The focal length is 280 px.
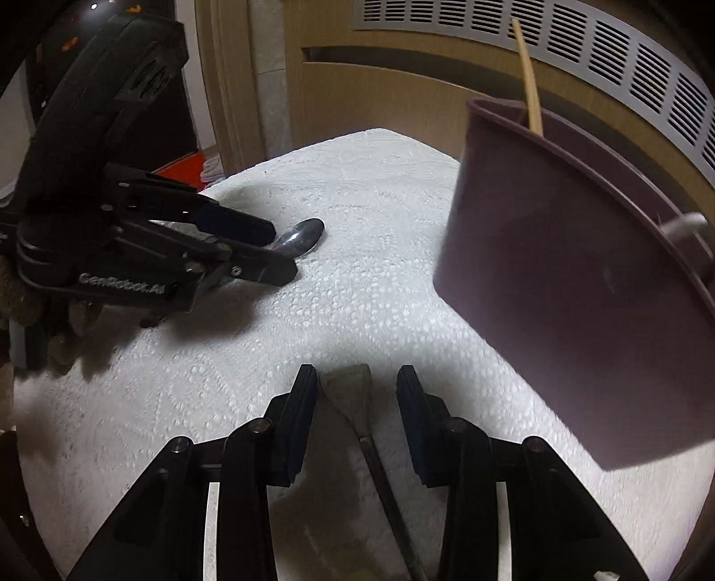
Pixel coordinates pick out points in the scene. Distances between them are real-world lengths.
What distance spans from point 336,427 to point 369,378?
0.091ft

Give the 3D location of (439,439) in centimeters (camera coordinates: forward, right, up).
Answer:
(7.3, 2.5, -4.1)

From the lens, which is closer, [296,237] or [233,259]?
[233,259]

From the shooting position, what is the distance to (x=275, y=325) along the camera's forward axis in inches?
5.58

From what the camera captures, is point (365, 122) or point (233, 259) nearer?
point (233, 259)

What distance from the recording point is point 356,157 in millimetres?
245

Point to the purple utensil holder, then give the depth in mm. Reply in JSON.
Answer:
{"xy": [559, 269], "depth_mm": 79}

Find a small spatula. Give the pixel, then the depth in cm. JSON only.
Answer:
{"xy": [348, 388], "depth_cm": 12.3}

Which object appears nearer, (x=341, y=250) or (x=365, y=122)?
(x=341, y=250)

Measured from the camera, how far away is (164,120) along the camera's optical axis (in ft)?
3.54

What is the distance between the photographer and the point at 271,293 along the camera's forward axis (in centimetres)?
15.3

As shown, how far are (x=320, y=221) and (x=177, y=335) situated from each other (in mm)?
114

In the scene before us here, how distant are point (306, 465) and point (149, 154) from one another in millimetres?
1934

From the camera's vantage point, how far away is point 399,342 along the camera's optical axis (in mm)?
137

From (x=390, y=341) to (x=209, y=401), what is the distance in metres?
0.10

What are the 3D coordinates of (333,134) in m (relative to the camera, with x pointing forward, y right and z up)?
(0.392, -0.036, 0.278)

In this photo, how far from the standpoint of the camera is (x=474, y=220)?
0.10 m

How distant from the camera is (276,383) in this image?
12.4 cm

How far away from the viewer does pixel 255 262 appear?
0.13 meters
